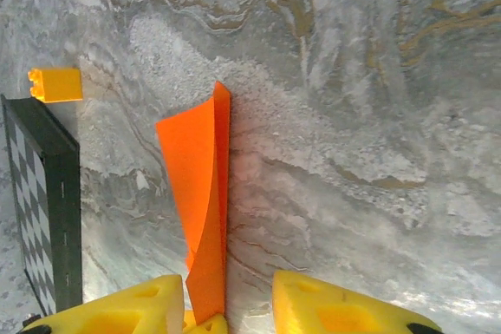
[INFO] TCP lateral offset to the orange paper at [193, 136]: left 1.9 centimeters
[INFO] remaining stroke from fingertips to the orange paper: 12.4 centimeters
